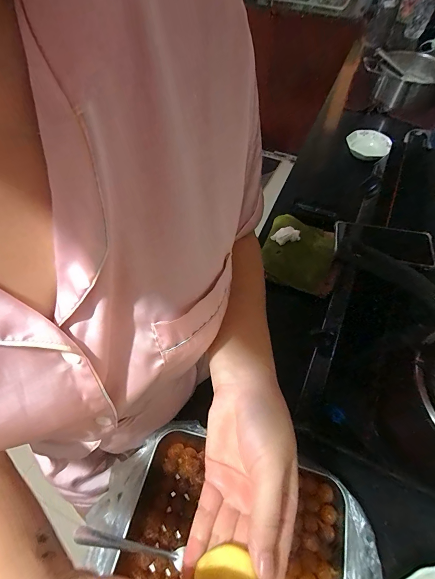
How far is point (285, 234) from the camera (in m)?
0.59
